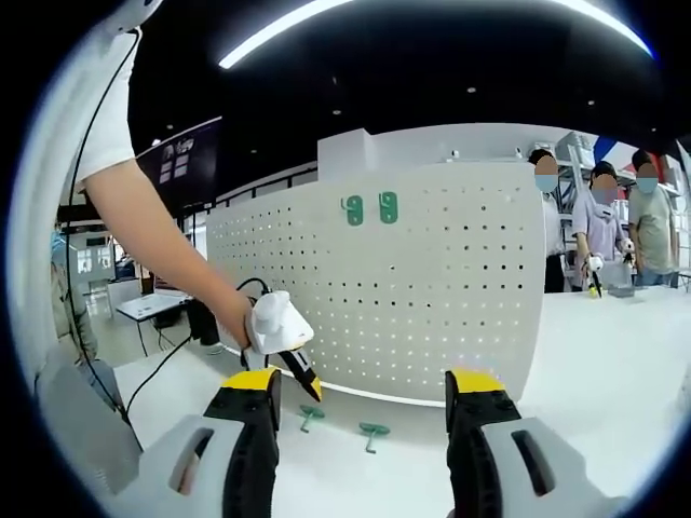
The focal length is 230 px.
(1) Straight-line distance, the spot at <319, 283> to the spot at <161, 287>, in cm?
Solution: 85.9
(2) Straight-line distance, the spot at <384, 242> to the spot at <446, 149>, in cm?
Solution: 272.0
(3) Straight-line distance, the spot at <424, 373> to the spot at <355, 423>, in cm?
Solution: 13.2
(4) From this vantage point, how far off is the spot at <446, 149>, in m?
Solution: 2.410
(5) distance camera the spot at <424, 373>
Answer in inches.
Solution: 12.4
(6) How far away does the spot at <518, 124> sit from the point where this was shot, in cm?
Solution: 193.5
